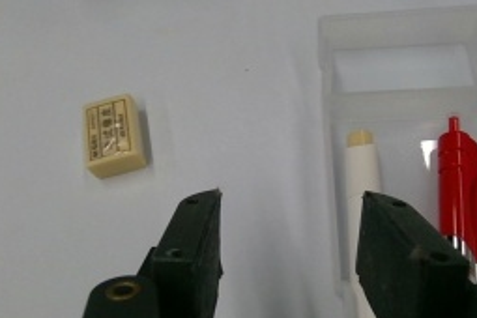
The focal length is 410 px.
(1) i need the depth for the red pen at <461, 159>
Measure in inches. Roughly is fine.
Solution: 6in.
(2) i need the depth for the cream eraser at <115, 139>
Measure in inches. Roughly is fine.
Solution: 7in.
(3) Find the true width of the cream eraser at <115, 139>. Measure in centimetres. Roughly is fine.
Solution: 2cm.
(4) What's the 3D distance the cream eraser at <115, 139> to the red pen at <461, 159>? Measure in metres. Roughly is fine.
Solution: 0.14m.
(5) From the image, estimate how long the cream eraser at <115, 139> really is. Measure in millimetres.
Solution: 34mm.
